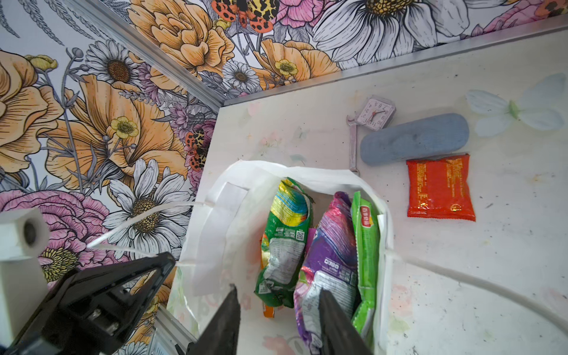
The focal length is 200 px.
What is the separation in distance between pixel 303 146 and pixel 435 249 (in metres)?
0.328

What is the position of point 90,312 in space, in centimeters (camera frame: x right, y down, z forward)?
(-15.8, 9.8, 16.7)

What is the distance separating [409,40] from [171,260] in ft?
1.812

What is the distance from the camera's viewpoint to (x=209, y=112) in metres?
0.793

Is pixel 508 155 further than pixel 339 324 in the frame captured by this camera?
Yes

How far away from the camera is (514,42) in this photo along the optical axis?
325mm

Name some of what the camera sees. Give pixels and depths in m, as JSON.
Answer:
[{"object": "red packet", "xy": [439, 187], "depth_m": 0.320}, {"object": "snacks", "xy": [329, 246], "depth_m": 0.195}]

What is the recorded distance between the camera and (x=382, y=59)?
46.2 centimetres

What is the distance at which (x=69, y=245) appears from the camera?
1.674ft

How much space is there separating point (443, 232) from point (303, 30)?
0.459 meters

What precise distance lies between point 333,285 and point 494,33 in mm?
501

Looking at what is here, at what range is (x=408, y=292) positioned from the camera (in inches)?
12.77

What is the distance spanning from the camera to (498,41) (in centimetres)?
34.4

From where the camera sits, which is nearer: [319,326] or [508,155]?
[319,326]

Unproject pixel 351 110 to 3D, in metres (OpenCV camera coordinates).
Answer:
(0.169, -0.167, 0.457)

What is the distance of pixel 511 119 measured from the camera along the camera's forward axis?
305 mm

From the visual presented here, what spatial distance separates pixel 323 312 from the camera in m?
0.081

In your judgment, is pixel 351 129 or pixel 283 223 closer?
pixel 283 223
